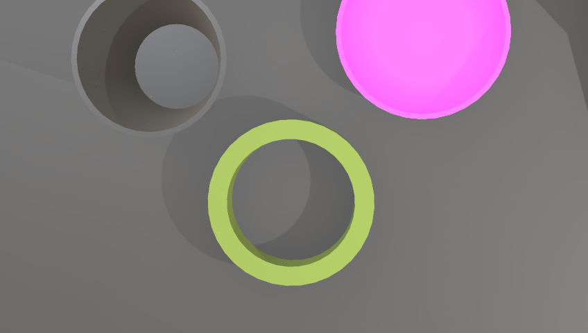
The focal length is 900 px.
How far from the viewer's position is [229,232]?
534mm

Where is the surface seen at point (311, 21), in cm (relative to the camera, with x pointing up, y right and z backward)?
(8.9, 1.1, -54.7)

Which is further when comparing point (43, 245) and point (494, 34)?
point (43, 245)

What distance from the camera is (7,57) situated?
1.835 feet

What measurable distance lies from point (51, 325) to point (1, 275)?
0.045 metres

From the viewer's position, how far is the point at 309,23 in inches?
21.56

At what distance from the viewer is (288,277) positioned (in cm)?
53.3

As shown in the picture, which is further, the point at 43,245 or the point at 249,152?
the point at 43,245

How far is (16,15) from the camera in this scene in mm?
557

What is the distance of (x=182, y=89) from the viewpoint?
550mm

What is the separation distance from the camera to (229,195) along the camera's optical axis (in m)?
0.542

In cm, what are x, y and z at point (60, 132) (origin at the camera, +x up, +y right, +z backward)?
(2.1, -14.6, -56.0)

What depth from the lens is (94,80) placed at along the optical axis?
1.611ft

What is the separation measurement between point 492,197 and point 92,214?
0.815 ft

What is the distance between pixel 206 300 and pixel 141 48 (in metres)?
0.161

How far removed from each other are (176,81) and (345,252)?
147mm
